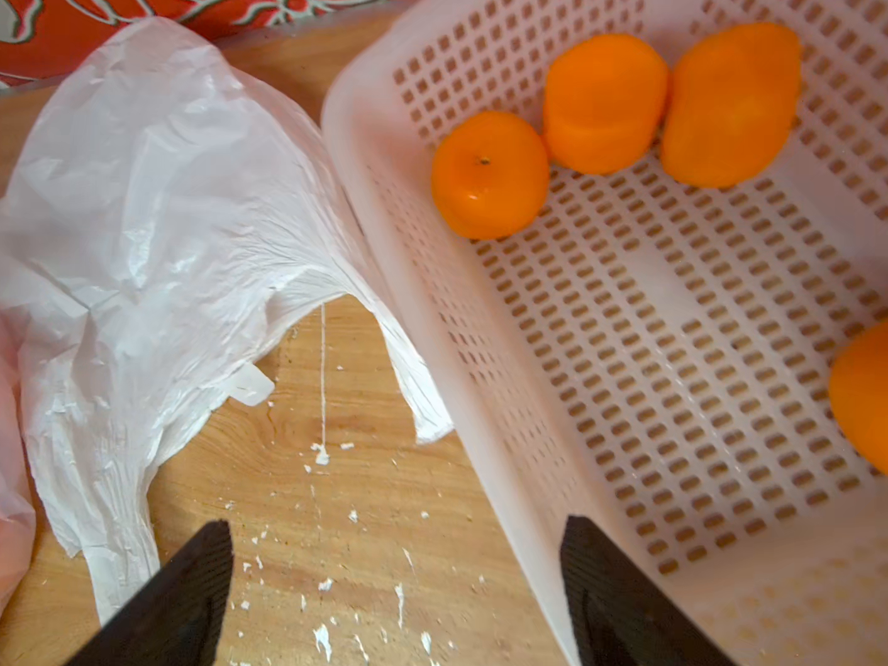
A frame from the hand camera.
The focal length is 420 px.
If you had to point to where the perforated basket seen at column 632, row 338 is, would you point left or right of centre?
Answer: Right
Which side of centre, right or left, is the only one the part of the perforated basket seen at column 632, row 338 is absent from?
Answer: Left
